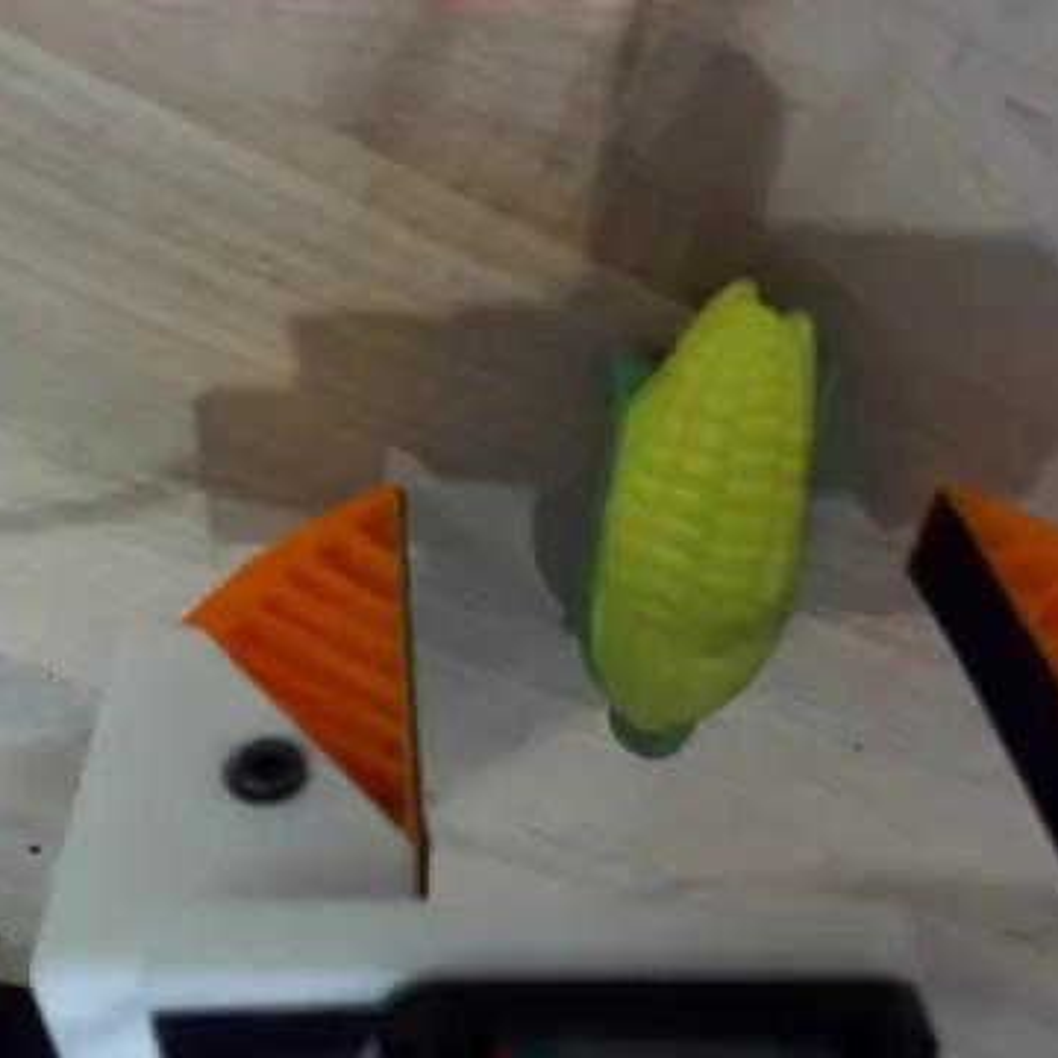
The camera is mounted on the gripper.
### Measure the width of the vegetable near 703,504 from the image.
About 3.2 centimeters

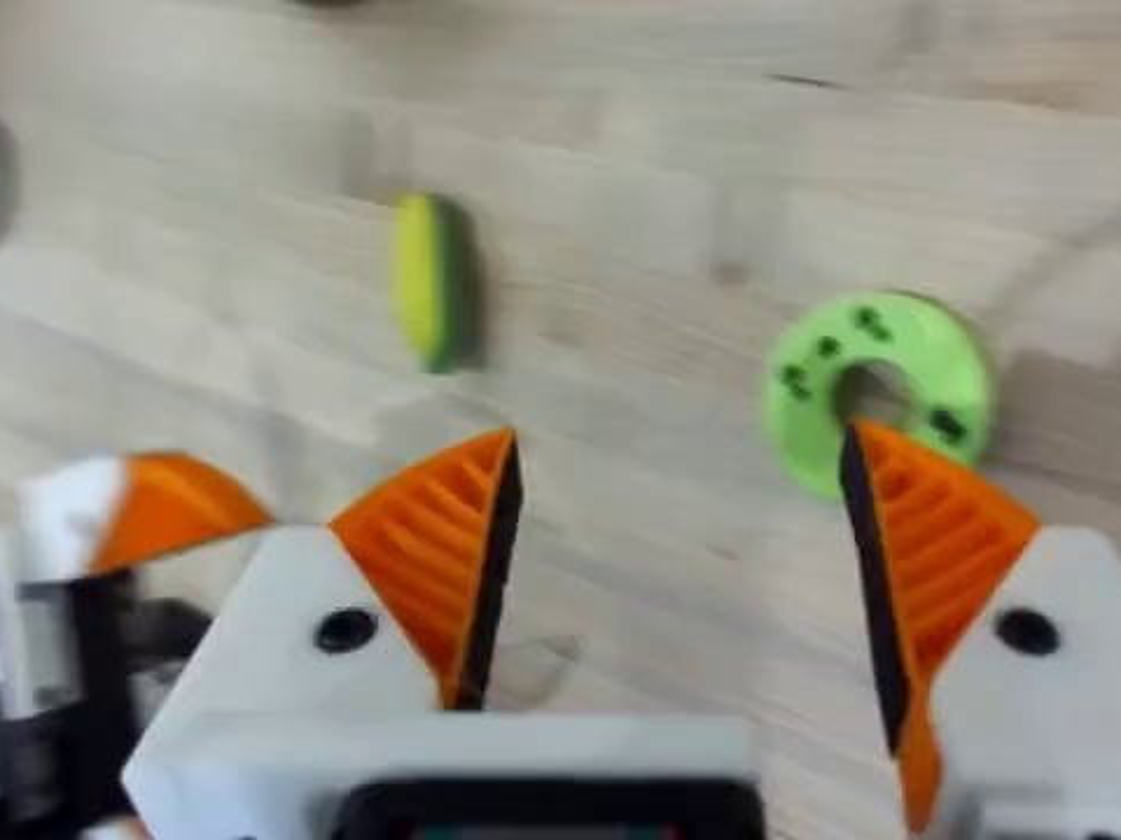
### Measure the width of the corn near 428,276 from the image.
About 4.1 centimeters

